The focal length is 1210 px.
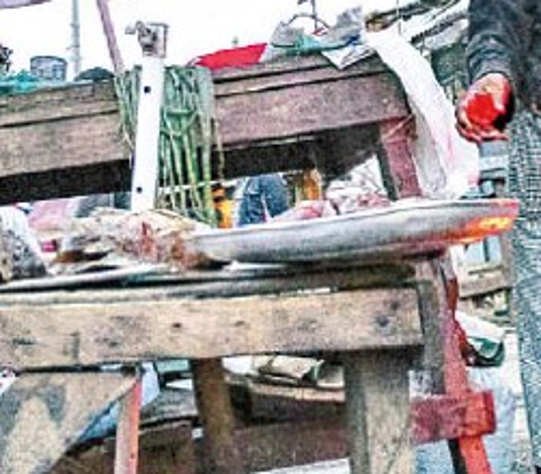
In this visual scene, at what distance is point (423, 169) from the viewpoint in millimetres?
3756

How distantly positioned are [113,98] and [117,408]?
982 mm

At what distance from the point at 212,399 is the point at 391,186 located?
33.2 inches

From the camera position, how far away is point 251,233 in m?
1.95

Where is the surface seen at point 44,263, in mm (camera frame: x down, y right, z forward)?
(51, -433, 2371)

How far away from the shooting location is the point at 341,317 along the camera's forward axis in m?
2.03

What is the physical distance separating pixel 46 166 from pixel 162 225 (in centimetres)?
130

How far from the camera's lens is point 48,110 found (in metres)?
3.62

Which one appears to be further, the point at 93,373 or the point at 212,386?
the point at 212,386

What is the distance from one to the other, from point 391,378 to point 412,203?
0.34m

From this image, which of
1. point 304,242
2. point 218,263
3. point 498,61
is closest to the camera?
point 304,242

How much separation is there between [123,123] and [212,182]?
321 mm

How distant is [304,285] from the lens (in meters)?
2.07

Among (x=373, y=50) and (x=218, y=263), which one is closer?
(x=218, y=263)

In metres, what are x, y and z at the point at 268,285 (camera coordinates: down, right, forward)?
(0.08, 0.00, 2.05)

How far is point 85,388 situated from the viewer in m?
2.04

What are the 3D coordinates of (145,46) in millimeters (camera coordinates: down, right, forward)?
(-557, -363, 3561)

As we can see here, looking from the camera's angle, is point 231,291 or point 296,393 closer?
point 231,291

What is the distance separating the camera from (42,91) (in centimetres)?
362

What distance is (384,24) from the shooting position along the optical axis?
4.69 meters

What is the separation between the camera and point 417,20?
14986 millimetres

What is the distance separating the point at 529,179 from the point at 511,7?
49cm

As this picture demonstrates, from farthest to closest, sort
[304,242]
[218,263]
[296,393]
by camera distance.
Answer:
[296,393] > [218,263] > [304,242]
